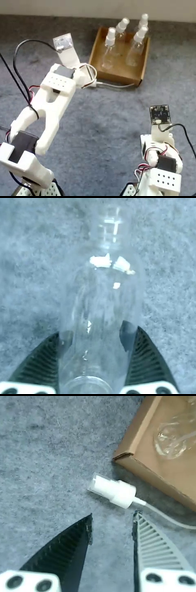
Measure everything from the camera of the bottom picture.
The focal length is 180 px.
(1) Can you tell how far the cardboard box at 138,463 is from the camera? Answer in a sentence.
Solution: The cardboard box at 138,463 has a depth from the camera of 15.0 centimetres.
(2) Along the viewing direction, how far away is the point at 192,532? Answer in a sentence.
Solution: Looking through the camera, the point at 192,532 is about 20.9 centimetres away.
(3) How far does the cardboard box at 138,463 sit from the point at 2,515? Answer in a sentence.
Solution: The point at 2,515 and the cardboard box at 138,463 sit about 12.6 centimetres from each other.
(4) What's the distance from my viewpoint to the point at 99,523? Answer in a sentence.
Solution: The camera is separated from the point at 99,523 by 18.4 centimetres.
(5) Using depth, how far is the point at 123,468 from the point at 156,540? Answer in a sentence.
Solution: The actual distance between the point at 123,468 and the point at 156,540 is close to 10.0 centimetres.
